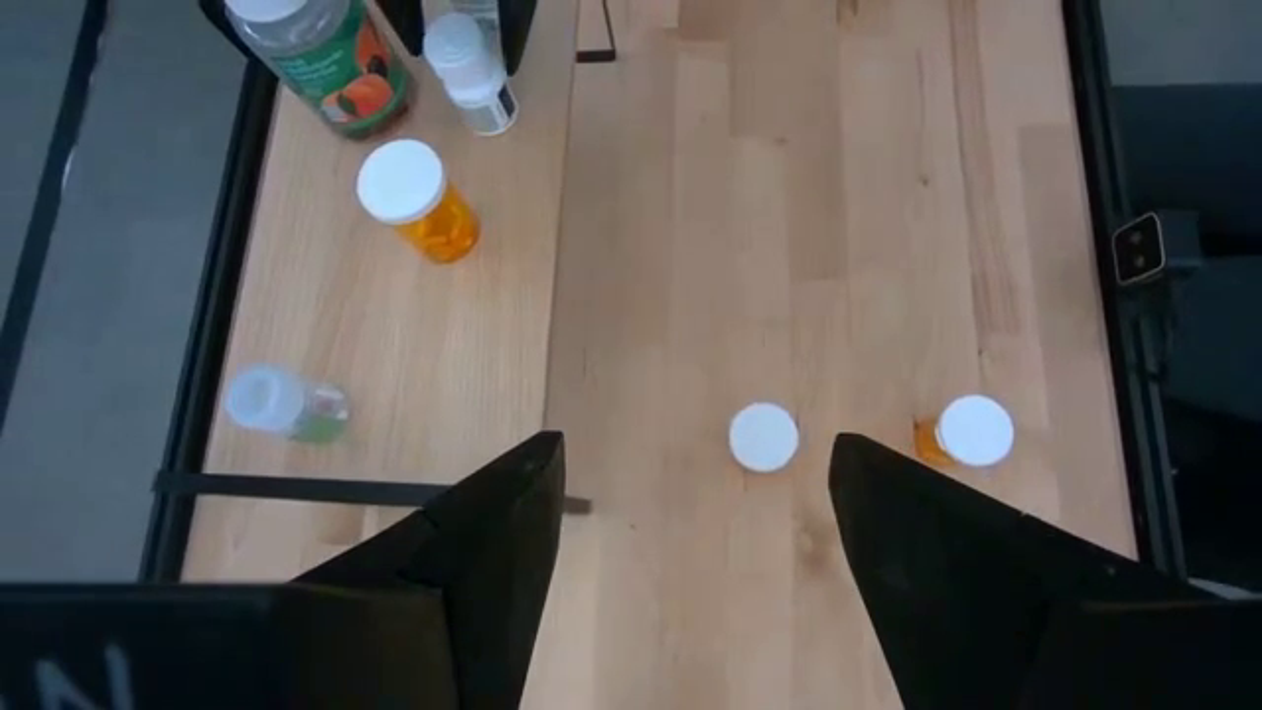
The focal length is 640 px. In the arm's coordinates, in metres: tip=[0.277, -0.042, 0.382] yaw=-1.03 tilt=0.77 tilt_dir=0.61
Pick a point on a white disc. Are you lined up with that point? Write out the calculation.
White disc: pixel (760, 434)
Going straight down, the gripper lands at: (690, 604)
Gap right in the picture: about 0.048 m
Gap up in the picture: about 0.099 m
Picture right, in the arm's axes = (cos(yaw), sin(yaw)) = (cos(-1.03), sin(-1.03)) = (0.515, -0.857)
Picture up, in the arm's axes = (-sin(yaw), cos(yaw)) = (0.857, 0.515)
Move = gap right * picture right + gap up * picture up = 0.048 * (0.515, -0.857) + 0.099 * (0.857, 0.515) = (0.110, 0.010) m
Target = tip + move = (0.277, -0.042) + (0.110, 0.010) = (0.387, -0.032) m
Distance to move = sqrt(0.110^2 + 0.010^2) = 0.110 m
Lined up (within 0.02 m)? 0.110 >= 0.02, so no
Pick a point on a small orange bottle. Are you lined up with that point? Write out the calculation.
Small orange bottle: pixel (409, 198)
Going straight down, the gripper lands at: (690, 604)
Gap right in the picture: about -0.138 m
Gap up in the picture: about 0.181 m
Picture right, in the arm's axes = (cos(yaw), sin(yaw)) = (cos(-1.03), sin(-1.03)) = (0.515, -0.857)
Picture up, in the arm's axes = (-sin(yaw), cos(yaw)) = (0.857, 0.515)
Move = gap right * picture right + gap up * picture up = -0.138 * (0.515, -0.857) + 0.181 * (0.857, 0.515) = (0.084, 0.211) m
Target = tip + move = (0.277, -0.042) + (0.084, 0.211) = (0.361, 0.169) m
Distance to move = sqrt(0.084^2 + 0.211^2) = 0.227 m
Lined up (within 0.02 m)? 0.227 >= 0.02, so no
